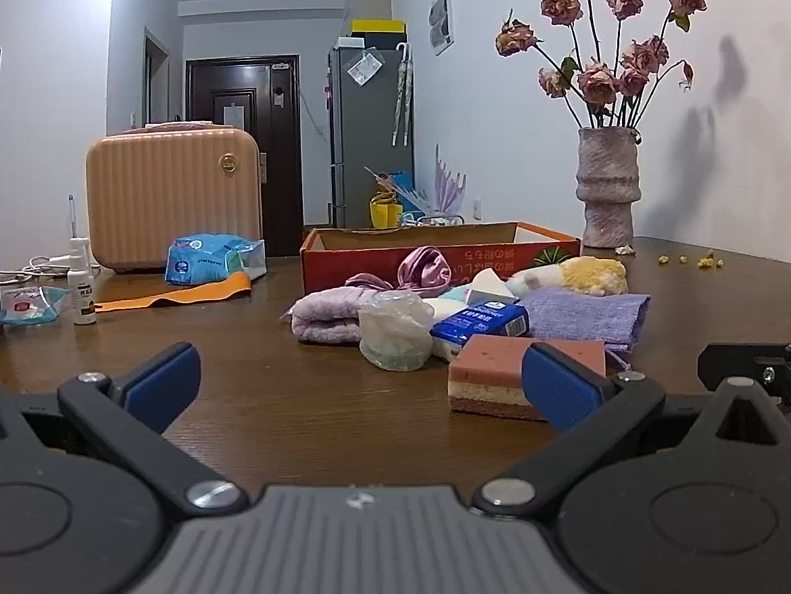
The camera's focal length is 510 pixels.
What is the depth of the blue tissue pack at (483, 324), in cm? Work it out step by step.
Physical span ~ 8.2 cm
Edge pixels: (433, 343), (526, 310)
Span in the image = sqrt((526 - 433)**2 + (343 - 310)**2) = 99 px
Depth = focal length * physical span / span in the image = 510 * 8.2 / 99 = 42.2 cm
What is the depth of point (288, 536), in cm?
5.1
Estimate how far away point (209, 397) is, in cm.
33.4
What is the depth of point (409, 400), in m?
0.332
